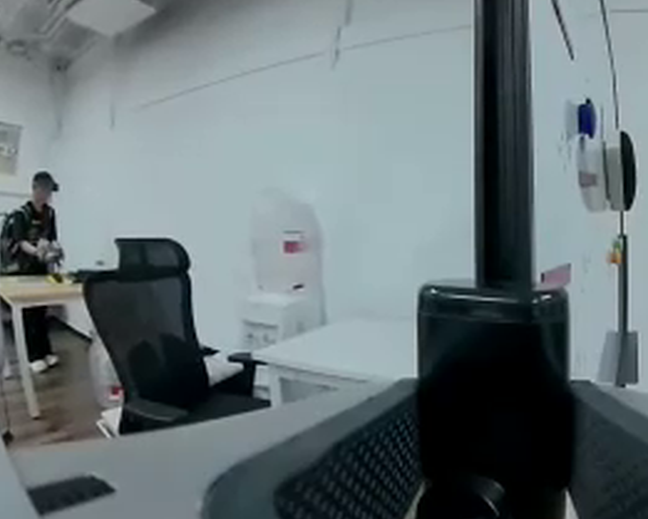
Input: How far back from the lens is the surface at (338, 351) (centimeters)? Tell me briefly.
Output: The depth of the surface at (338, 351) is 138.1 cm.
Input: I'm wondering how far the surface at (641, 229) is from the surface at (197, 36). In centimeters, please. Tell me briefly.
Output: From the surface at (197, 36) to the surface at (641, 229) it is 321.8 cm.
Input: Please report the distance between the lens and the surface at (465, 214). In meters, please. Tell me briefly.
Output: The distance between the lens and the surface at (465, 214) is 1.563 m.
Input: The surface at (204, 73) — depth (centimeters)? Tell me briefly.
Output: The distance from the camera to the surface at (204, 73) is 266.3 cm.
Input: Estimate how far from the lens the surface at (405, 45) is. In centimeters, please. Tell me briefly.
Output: In camera coordinates, the surface at (405, 45) has a depth of 170.5 cm.
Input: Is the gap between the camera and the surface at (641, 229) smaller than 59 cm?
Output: no
